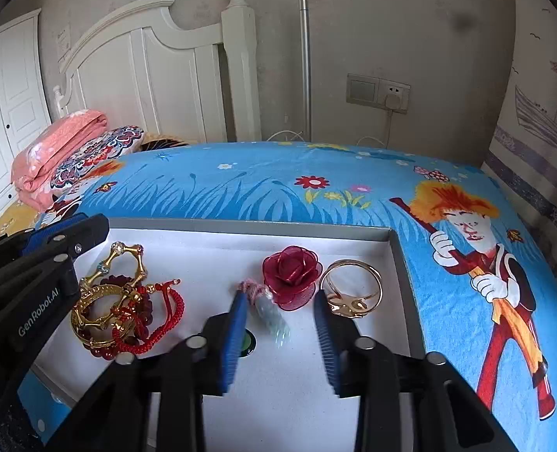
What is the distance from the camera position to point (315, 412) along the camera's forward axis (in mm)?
106

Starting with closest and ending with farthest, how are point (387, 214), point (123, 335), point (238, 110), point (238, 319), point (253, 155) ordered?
point (238, 319)
point (123, 335)
point (387, 214)
point (253, 155)
point (238, 110)

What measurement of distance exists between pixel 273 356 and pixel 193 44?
845 millimetres

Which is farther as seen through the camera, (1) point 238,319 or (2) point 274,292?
(2) point 274,292

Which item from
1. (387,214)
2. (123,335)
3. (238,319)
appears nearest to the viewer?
(238,319)

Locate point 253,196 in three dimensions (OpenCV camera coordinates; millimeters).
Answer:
(-29, -34, 274)

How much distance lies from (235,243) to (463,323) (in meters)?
0.204

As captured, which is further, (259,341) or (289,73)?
(289,73)

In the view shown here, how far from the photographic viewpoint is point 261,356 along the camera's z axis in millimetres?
135

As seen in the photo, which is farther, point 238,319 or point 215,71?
point 215,71

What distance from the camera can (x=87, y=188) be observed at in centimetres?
33.1

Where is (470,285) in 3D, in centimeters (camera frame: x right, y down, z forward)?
(17.5, 5.2, 16.2)

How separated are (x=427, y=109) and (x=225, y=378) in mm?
736

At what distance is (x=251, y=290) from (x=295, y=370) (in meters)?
0.061

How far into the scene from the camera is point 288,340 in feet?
0.468

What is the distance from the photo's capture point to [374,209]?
0.248m

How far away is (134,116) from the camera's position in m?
0.843

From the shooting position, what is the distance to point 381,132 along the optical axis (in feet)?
2.037

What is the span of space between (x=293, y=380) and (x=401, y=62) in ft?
2.342

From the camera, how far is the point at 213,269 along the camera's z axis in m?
0.187

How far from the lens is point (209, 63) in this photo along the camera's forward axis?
0.611 meters

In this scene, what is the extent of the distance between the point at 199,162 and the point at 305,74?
38.5 centimetres

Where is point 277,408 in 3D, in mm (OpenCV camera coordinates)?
(-1, 105, 110)
